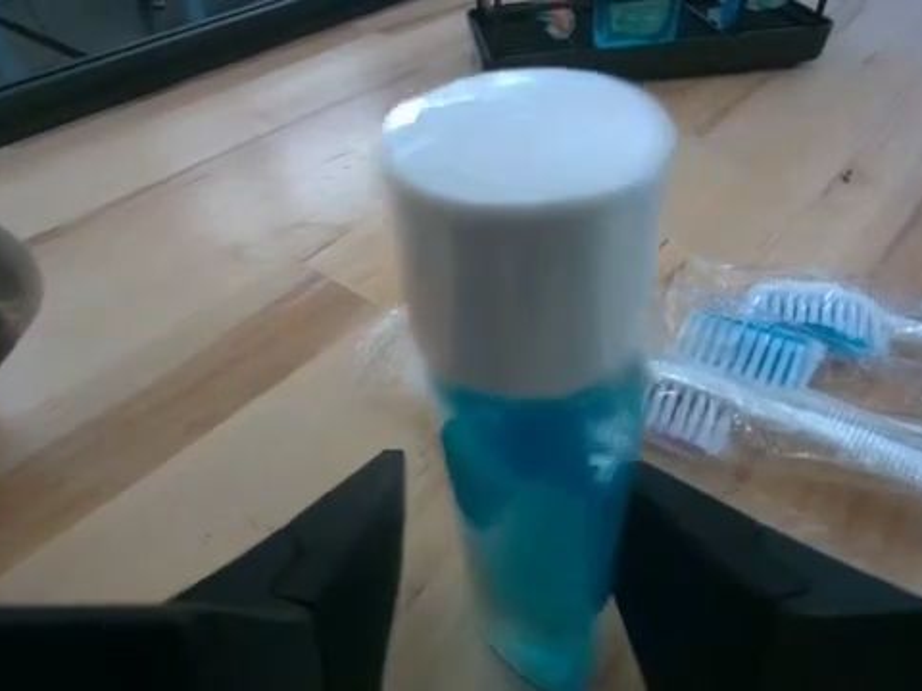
The up/down move of the end effector in its own frame that lines it up with the white cap at (533, 250) is 4.7 cm up.
